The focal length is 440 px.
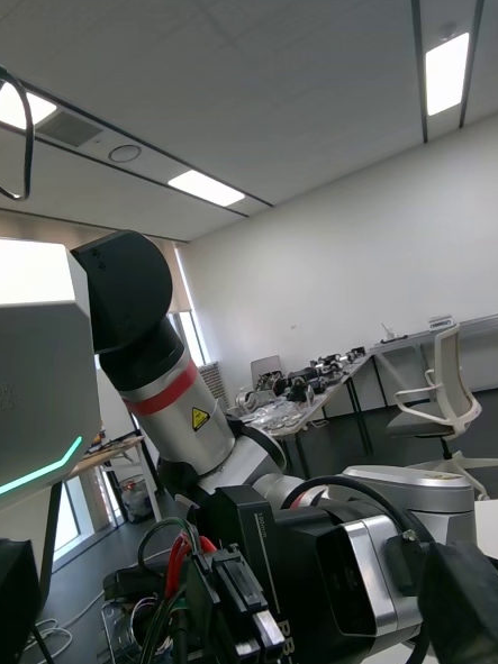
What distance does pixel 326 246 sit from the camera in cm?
494.5

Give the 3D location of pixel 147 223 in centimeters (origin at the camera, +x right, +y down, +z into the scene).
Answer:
(-106.0, -114.2, 461.7)

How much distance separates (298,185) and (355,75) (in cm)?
175.9

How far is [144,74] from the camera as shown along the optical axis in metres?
2.426

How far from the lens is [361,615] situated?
173 mm

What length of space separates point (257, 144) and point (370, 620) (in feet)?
12.404

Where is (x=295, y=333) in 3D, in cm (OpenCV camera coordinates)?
(53.3, 1.5, 517.6)

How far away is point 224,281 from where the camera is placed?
5515mm

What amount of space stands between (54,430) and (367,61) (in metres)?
3.286

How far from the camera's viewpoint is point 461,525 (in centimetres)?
31.5

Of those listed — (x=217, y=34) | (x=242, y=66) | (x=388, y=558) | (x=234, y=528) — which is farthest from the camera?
(x=242, y=66)

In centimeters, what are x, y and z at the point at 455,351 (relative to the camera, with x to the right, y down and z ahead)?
(122.0, 11.4, 263.7)

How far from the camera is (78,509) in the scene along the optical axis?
3.512 m

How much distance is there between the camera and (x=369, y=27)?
255.6 centimetres

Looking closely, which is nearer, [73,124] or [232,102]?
[73,124]

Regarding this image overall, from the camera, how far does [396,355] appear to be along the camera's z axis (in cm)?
480.7

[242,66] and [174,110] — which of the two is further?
[174,110]

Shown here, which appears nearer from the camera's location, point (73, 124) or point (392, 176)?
point (73, 124)

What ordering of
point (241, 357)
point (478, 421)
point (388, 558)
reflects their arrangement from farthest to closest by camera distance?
point (241, 357), point (478, 421), point (388, 558)

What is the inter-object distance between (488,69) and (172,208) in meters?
2.864

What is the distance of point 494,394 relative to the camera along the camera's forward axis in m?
4.370

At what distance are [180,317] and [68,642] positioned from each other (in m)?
3.816

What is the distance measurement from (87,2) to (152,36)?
0.365 m
